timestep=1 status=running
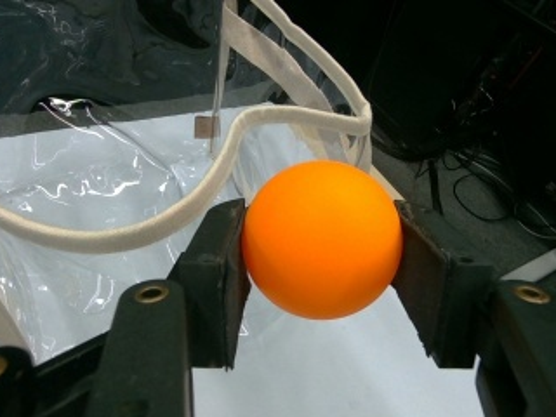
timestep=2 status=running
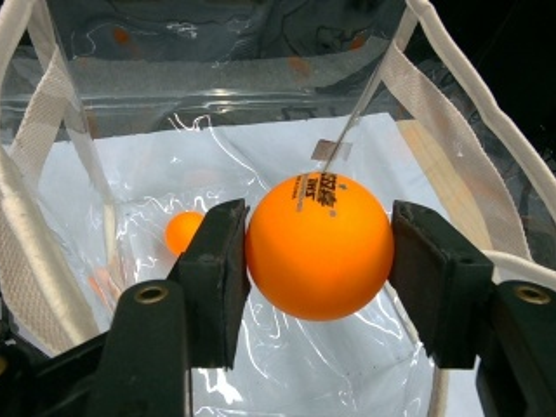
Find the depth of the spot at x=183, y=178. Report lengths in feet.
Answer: 1.2 ft
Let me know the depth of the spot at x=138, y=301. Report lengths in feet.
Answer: 0.2 ft
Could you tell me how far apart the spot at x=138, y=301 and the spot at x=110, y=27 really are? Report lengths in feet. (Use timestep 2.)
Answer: 0.7 ft
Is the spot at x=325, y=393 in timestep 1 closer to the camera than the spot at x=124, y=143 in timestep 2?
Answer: yes
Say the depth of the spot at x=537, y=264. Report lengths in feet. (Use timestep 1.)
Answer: 4.4 ft
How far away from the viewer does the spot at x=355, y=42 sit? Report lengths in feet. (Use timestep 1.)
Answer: 4.4 ft
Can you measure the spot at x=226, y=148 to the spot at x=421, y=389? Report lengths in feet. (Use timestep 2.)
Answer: 0.9 ft
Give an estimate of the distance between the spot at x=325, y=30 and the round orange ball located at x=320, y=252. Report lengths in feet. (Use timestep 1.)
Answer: 4.7 ft
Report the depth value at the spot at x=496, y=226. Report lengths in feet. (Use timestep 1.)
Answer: 4.8 ft
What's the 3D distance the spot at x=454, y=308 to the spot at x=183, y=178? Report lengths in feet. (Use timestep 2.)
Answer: 1.0 ft
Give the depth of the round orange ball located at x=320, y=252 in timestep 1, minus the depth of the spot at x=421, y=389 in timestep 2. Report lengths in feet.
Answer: -0.8 ft
